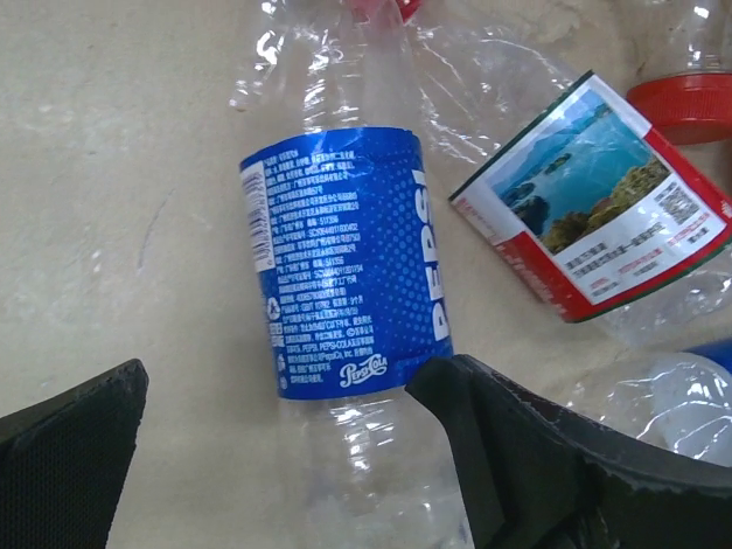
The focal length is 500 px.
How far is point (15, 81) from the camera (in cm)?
18.5
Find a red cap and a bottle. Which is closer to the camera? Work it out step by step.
Red cap: pixel (695, 106), depth ≈ 18.1 cm
Bottle: pixel (557, 206), depth ≈ 16.0 cm
Depths: 16.0 < 18.1
Answer: bottle
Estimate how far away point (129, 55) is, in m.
0.19
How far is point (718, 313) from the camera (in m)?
0.22
